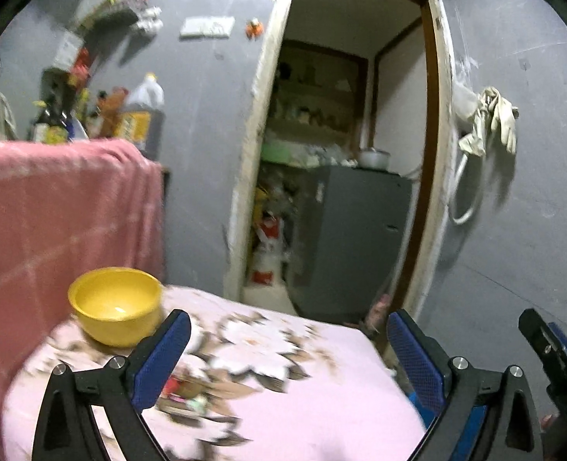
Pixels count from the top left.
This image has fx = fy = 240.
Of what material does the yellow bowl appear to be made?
It appears to be plastic.

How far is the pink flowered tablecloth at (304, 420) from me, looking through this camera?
7.0 inches

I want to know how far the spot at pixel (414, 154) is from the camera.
45.4 inches

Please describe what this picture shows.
The picture shows a domestic room with a bowl on a table covered by a floral cloth, a doorway leading to a cluttered space behind it, and black and blue gripper fingers in the foreground.

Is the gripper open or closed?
It is open.

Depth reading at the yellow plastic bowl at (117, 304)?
11.2 inches

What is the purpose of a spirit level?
A spirit level is used to check whether a surface is horizontal or vertical.

